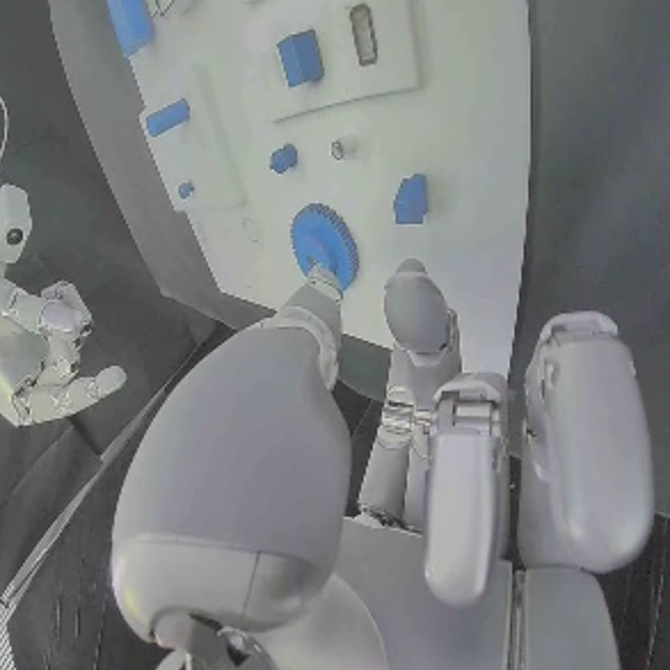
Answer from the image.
| dist the gear at pixel <323, 236> to pixel <561, 168> | 15.6 cm |
| pixel <561, 168> camera depth | 11.5 cm |
| viewer distance to the gear at pixel <323, 236> | 22.1 cm |
| farthest of pixel <524, 147> and pixel <101, 181> | Pixel <101, 181> |
